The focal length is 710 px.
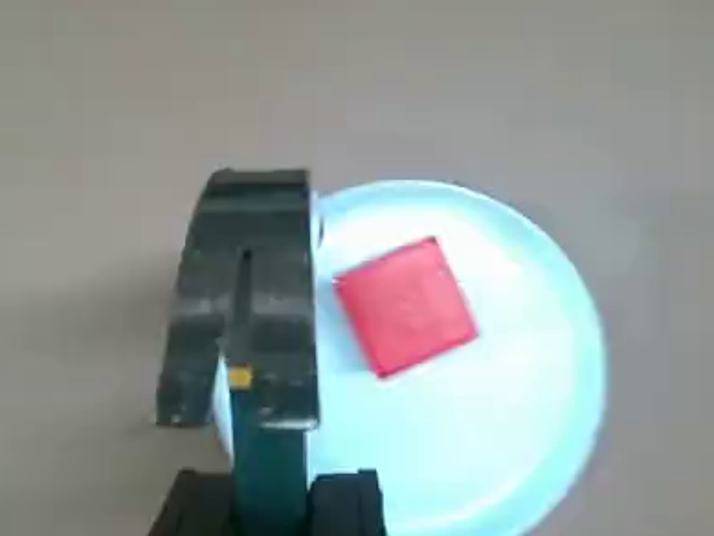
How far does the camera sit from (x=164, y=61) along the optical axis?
34.4 cm

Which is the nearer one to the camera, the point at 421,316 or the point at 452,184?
the point at 421,316

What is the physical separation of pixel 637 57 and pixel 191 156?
225 mm

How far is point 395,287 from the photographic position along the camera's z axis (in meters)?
0.298

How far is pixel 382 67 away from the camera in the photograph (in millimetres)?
350

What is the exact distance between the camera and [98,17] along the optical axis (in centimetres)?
34.2

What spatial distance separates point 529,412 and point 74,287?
230mm

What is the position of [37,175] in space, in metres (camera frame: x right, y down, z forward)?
(-0.156, -0.045, 0.339)

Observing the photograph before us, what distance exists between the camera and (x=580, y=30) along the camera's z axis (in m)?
0.357

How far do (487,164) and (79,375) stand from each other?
0.225 m

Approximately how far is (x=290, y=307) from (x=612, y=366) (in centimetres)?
28.1

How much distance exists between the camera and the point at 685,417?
0.359 metres

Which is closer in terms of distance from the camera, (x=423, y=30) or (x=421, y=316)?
(x=421, y=316)

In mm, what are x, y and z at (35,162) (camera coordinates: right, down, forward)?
(-157, -51, 339)

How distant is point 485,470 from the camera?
345 millimetres

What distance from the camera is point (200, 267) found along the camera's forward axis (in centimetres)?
11.8

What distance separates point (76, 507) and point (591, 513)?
255 millimetres

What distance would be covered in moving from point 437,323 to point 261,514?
0.613 feet

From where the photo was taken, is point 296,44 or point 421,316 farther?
point 296,44

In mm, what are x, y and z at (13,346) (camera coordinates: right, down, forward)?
(-168, 38, 338)

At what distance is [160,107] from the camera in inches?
13.51
